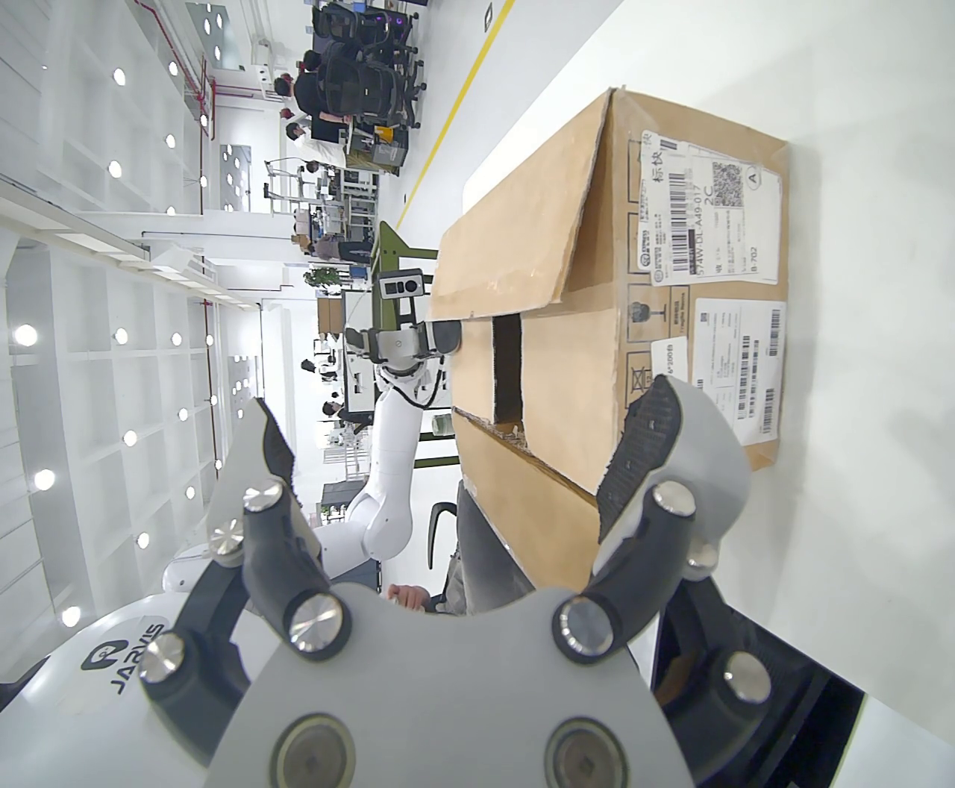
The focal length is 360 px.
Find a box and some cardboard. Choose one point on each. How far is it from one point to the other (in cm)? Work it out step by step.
Box: pixel (578, 296), depth ≈ 22.6 cm
Cardboard: pixel (548, 247), depth ≈ 22.0 cm
Difference across the image ≈ 3.6 cm
Depth difference = 22.6 - 22.0 = 0.6 cm
Total distance = √(difference across the image² + depth difference²) = √(3.6² + 0.6²) = 3.6 cm
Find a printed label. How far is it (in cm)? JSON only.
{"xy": [737, 337], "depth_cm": 22.9}
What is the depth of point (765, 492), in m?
0.265
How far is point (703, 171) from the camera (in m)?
0.205
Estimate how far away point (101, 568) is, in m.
4.329
